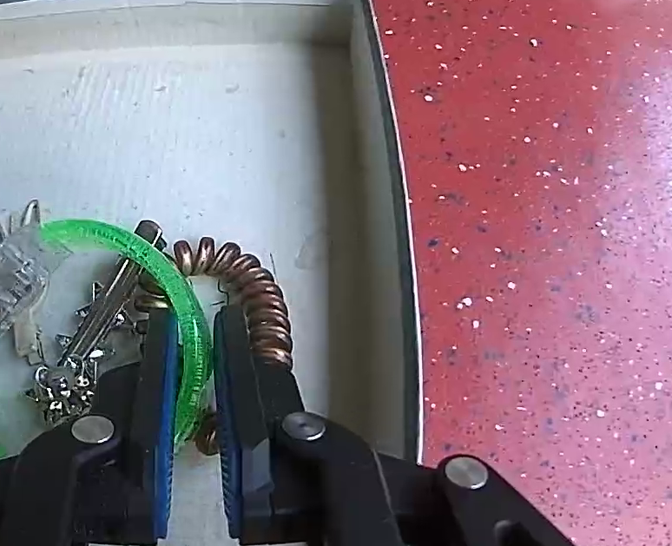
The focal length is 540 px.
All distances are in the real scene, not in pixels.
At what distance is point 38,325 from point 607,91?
23.4 cm

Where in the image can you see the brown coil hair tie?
(260, 293)

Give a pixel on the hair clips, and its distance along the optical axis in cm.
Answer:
(90, 345), 13.3 cm

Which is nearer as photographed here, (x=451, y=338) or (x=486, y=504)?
(x=486, y=504)

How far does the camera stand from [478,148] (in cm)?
18.4

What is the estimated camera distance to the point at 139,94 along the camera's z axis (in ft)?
0.57

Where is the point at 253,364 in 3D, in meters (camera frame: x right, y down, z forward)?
(-0.015, 0.018, 0.101)

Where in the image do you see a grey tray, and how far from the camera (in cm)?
(390,137), 14.0 cm

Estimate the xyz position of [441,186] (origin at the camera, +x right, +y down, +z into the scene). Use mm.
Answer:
(36, -28, 176)

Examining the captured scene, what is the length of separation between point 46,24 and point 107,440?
17.0 cm

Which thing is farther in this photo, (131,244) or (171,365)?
(131,244)

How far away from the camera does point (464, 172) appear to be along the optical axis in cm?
17.9

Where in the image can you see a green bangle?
[64, 259]

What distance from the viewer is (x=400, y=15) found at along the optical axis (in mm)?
206

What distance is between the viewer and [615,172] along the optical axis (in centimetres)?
18.6

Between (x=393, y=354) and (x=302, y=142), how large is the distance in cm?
8.1

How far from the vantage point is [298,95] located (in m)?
0.18

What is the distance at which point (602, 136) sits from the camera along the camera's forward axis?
0.630 feet

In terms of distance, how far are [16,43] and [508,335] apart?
0.21 meters

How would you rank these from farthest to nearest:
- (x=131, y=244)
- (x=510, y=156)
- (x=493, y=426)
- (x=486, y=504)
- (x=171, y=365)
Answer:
(x=510, y=156)
(x=493, y=426)
(x=131, y=244)
(x=171, y=365)
(x=486, y=504)

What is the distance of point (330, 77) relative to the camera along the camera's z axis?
0.18 m
